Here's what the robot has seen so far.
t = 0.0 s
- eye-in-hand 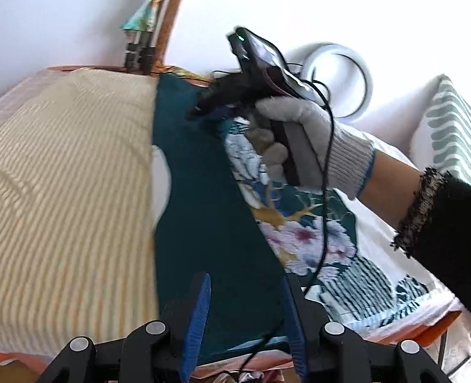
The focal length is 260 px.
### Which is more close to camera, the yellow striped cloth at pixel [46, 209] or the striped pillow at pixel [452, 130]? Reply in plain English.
the yellow striped cloth

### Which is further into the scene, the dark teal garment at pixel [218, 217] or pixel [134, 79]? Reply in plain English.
It would be pixel [134, 79].

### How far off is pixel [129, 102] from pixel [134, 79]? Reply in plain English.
Just about 130 mm.

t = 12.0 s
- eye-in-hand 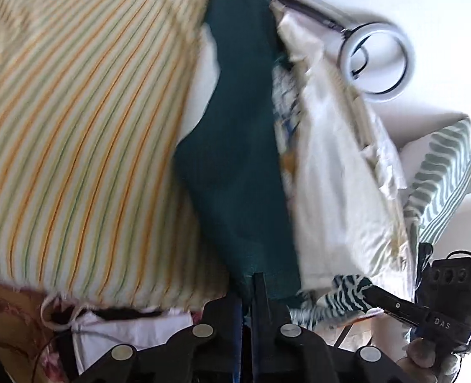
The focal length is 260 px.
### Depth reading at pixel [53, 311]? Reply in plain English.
It's about 334 mm away.

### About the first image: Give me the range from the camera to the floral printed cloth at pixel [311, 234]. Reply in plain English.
Approximately 298 mm.

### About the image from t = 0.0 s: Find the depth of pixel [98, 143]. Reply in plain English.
The camera is 298 mm from pixel [98, 143].

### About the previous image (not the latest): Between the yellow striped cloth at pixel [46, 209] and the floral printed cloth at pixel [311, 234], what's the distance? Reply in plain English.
Around 295 mm.

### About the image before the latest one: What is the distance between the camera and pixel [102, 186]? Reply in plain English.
Looks like 245 mm.

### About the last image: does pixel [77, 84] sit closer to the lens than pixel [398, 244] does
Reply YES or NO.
YES

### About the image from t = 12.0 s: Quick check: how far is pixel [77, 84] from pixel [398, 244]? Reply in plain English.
About 640 mm apart.

